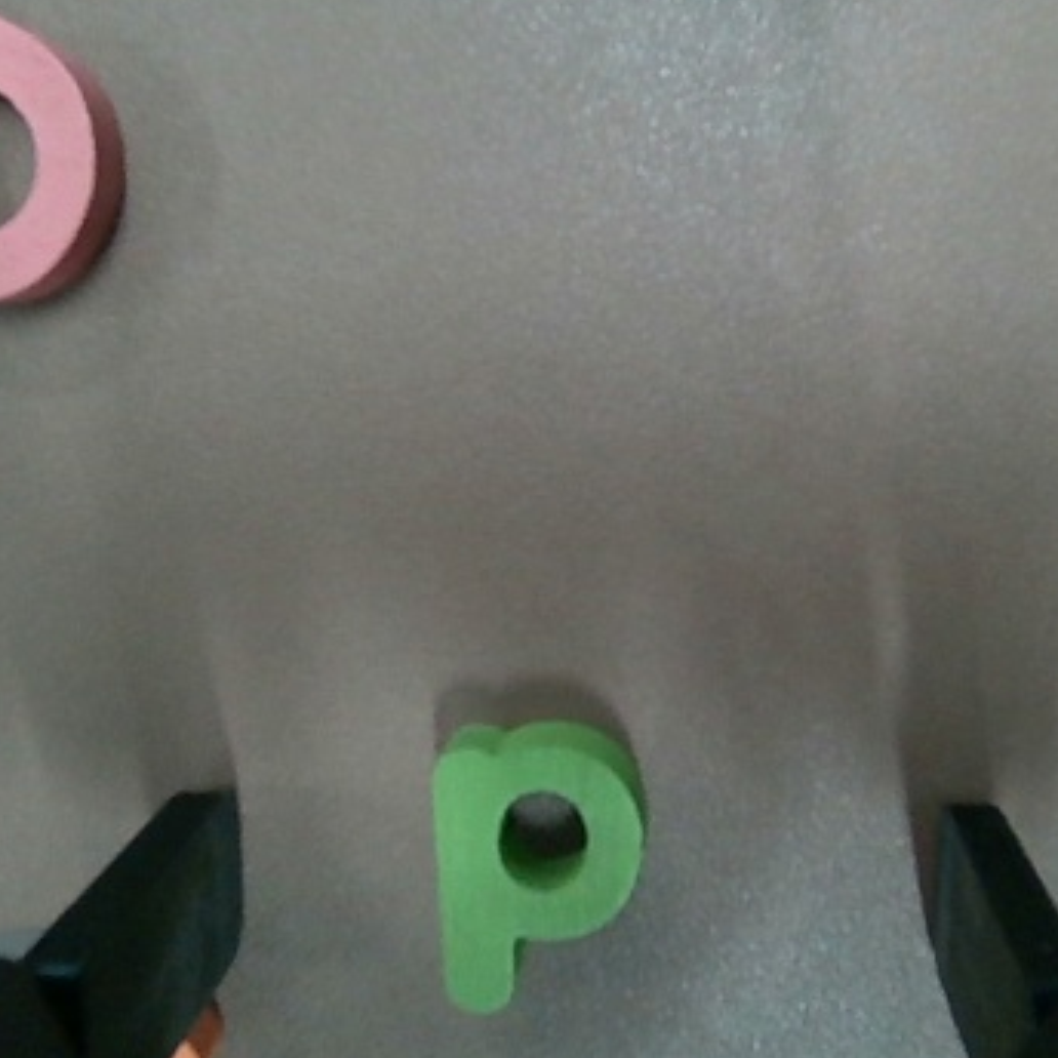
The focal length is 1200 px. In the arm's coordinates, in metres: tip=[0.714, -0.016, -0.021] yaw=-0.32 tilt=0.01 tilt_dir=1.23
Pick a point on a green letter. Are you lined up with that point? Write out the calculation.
Green letter: at (509, 896)
Where the gripper would land: (589, 860)
Offset right in the picture ≈ -0.008 m
Offset up in the picture ≈ 0.007 m (measured in the arm's xy plane; from this camera angle, the point appears below the landing spot)
Picture right, in the arm's axes = (cos(yaw), sin(yaw)) = (cos(-0.32), sin(-0.32)) = (0.949, -0.315)
Picture up, in the arm's axes = (-sin(yaw), cos(yaw)) = (0.315, 0.949)
Move = offset right × picture right + offset up × picture up = -0.008 × (0.949, -0.315) + 0.007 × (0.315, 0.949) = (-0.005, 0.009) m
Goal = tip + move = (0.714, -0.016) + (-0.005, 0.009) = (0.709, -0.007) m
Distance to move = √((-0.005)² + 0.009²) = 0.010 m
Lined up (within 0.02 m)? 0.010 < 0.02, so yes
